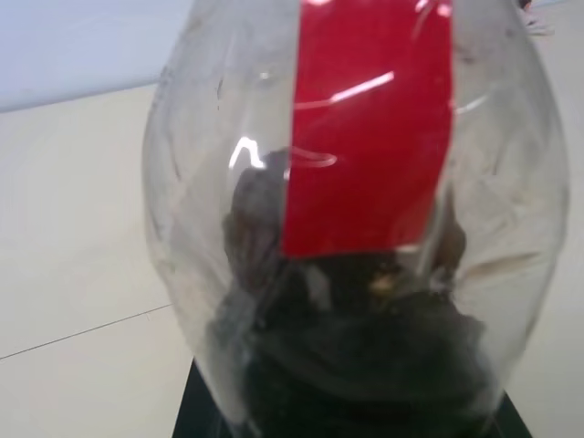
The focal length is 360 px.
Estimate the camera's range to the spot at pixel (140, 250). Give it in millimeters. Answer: Approx. 213 mm.
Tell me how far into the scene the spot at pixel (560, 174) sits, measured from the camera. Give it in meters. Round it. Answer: Approx. 0.23 m.
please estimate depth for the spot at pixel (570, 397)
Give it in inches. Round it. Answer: Approx. 5 in.
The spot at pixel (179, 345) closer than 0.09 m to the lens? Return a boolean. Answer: False
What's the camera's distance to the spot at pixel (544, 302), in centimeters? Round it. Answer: Approx. 17 cm.
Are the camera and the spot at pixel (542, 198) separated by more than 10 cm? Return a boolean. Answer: True
